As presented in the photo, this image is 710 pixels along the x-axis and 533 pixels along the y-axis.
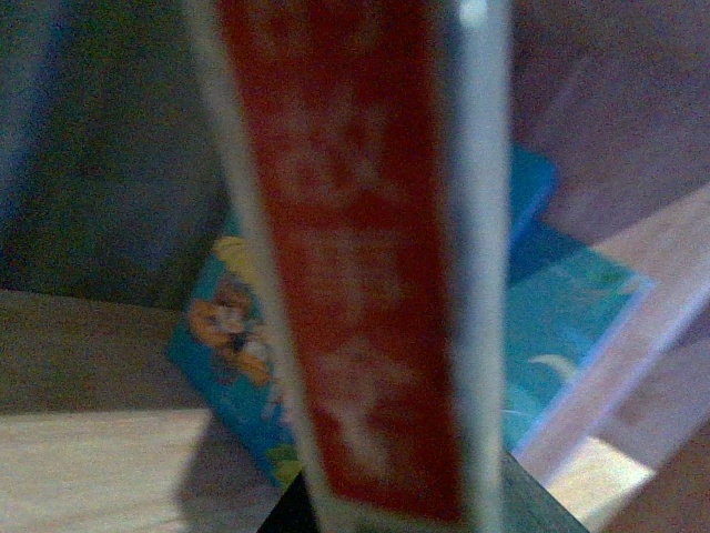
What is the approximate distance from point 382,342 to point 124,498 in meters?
0.236

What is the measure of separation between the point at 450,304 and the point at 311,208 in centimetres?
2.4

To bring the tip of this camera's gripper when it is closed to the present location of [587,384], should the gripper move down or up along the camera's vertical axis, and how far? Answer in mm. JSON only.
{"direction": "down", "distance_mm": 34}

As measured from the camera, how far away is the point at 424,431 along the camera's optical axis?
0.059 meters

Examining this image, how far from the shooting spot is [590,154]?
24.2cm

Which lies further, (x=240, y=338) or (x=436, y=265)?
(x=240, y=338)

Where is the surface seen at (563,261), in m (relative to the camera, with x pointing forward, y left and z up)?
(0.234, -0.111, 0.006)

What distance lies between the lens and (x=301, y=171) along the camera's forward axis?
60 millimetres

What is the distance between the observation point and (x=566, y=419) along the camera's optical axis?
0.720ft

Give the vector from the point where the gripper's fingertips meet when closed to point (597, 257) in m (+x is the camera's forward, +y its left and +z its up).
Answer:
(0.123, -0.115, 0.029)

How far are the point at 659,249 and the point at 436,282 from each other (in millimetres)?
201

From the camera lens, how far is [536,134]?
265 millimetres

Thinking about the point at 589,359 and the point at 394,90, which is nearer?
the point at 394,90

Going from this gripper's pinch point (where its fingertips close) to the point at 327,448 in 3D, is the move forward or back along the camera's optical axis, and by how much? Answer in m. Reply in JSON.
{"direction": "back", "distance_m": 0.038}

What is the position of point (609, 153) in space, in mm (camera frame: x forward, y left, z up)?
(236, -137, 64)

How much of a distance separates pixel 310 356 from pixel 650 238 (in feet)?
0.702

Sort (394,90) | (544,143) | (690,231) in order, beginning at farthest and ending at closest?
(544,143) > (690,231) > (394,90)

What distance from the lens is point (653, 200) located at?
21.6 cm

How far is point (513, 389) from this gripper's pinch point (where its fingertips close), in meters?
0.159

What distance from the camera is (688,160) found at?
0.211 metres

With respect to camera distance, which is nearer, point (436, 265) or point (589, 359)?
point (436, 265)

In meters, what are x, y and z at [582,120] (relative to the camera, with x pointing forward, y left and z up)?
(0.249, -0.130, 0.086)

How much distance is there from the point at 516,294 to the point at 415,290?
203 millimetres

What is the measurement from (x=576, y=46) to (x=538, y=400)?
0.677 ft

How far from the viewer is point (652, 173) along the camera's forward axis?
0.720 ft

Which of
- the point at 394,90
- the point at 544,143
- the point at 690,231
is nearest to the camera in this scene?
the point at 394,90

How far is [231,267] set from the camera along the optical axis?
31.6 cm
